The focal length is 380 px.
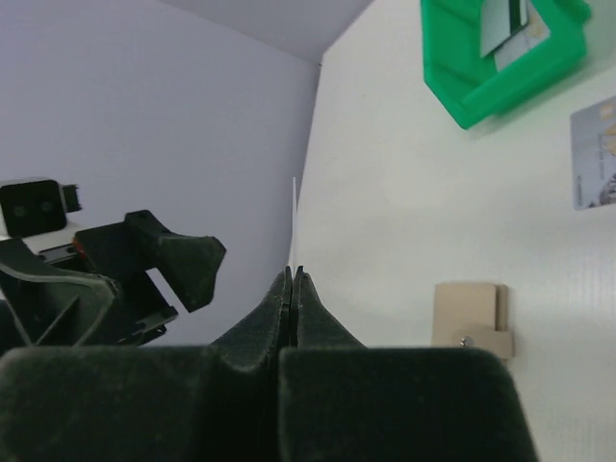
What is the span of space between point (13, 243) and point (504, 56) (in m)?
0.453

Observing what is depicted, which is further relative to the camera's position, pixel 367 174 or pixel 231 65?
pixel 231 65

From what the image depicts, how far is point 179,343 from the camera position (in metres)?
0.773

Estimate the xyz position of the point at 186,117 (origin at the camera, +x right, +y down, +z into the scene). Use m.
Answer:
(-0.267, -0.247, 0.807)

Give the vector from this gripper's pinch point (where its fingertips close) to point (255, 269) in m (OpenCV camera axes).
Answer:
(-0.117, 0.061, 0.699)

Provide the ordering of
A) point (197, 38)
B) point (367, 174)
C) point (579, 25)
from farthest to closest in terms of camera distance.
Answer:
point (197, 38)
point (367, 174)
point (579, 25)

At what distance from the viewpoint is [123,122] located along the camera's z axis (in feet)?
2.476

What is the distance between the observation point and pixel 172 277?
274 millimetres

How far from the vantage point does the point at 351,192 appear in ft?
2.055

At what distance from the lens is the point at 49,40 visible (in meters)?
0.710

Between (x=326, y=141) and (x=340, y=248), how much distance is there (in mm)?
256

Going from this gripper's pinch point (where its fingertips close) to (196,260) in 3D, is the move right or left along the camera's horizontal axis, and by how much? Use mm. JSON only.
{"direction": "left", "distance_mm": 71}

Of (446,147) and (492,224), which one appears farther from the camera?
(446,147)

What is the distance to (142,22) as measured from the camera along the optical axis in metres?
0.782

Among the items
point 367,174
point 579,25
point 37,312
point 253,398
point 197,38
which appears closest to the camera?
point 253,398

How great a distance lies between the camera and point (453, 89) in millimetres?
370

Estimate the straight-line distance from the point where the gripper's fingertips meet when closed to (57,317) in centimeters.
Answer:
16.1

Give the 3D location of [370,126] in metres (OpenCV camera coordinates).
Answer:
(0.097, -0.173, 0.615)

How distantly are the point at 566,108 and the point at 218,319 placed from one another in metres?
0.705

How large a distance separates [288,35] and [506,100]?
65.0 centimetres

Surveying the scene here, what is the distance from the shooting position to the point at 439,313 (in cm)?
38.0

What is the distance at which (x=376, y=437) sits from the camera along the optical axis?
2.9 cm

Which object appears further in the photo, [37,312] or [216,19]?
[216,19]

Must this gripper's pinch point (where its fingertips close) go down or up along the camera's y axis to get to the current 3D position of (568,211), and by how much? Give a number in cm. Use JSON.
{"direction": "up", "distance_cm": 3.7}

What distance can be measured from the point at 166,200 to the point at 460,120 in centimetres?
60.5

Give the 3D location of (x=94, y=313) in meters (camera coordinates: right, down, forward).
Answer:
(-0.112, 0.042, 0.194)

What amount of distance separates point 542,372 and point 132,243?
338 mm
